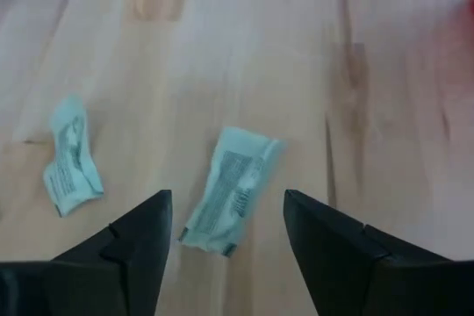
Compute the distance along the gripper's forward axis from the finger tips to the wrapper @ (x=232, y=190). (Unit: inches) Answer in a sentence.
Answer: In the gripper's forward direction, the gap from the tips to the wrapper @ (x=232, y=190) measures 0.8 inches.
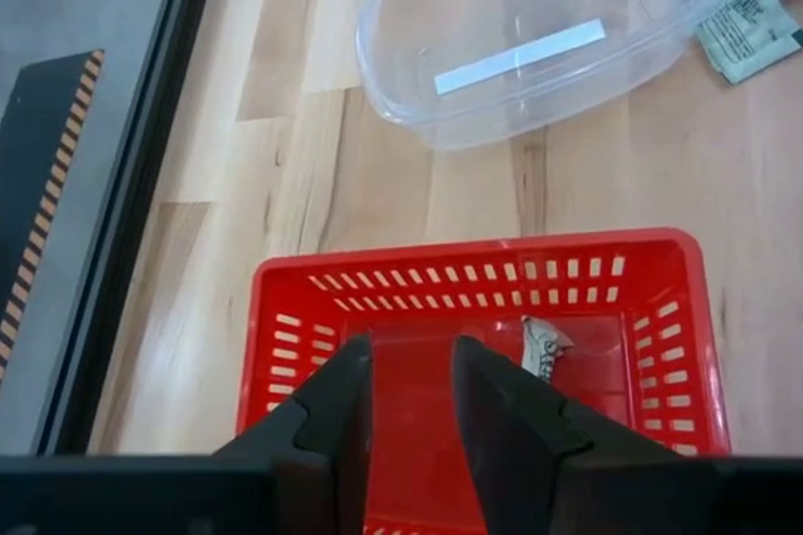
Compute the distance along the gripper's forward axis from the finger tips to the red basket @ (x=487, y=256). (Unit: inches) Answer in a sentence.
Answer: In the gripper's forward direction, the gap from the tips to the red basket @ (x=487, y=256) measures 2.4 inches.
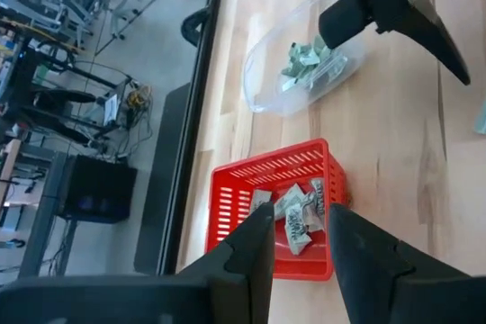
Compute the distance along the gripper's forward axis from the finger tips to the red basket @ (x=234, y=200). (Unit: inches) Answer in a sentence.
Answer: In the gripper's forward direction, the gap from the tips to the red basket @ (x=234, y=200) measures 8.2 inches.
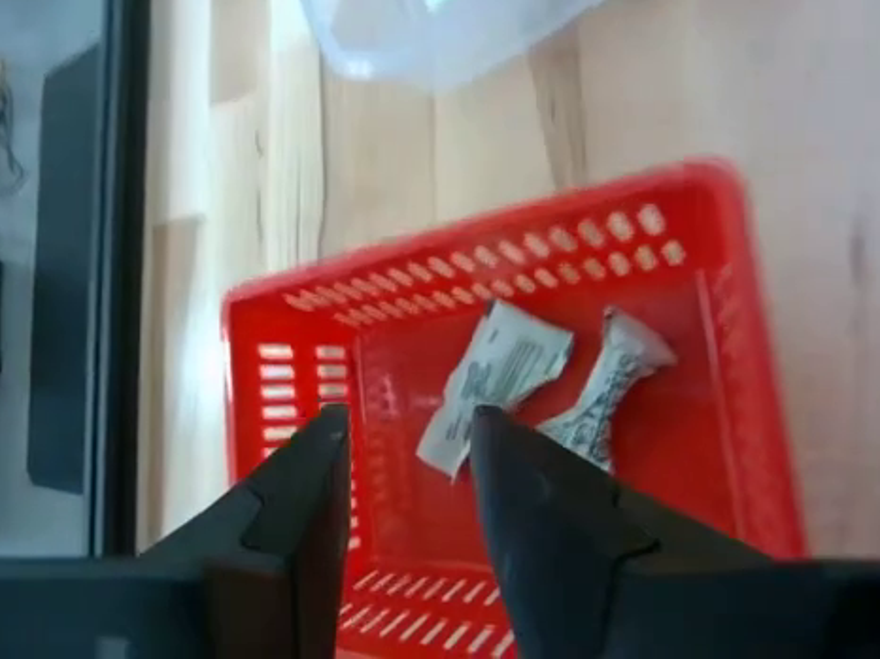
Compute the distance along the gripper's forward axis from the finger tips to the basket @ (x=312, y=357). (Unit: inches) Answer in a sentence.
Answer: In the gripper's forward direction, the gap from the tips to the basket @ (x=312, y=357) measures 4.3 inches.
